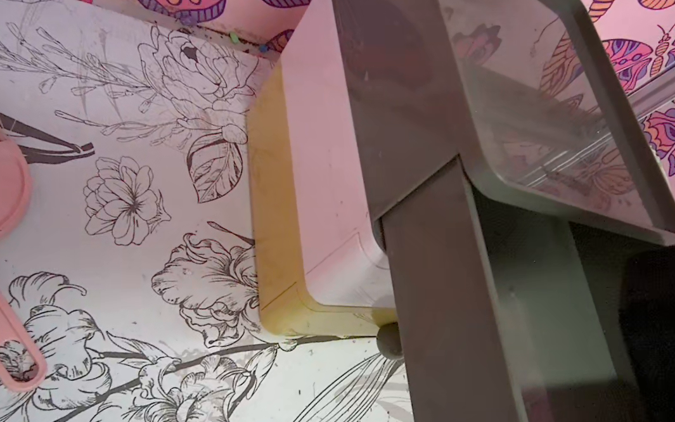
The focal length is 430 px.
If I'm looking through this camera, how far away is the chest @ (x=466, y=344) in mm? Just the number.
157
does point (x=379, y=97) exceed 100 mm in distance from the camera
yes
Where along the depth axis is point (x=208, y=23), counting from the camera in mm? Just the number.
442
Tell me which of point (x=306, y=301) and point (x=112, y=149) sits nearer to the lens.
point (x=306, y=301)
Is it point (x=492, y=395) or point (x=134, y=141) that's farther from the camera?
point (x=134, y=141)
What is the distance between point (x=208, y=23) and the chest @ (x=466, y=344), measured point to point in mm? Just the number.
400
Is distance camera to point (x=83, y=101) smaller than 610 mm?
yes
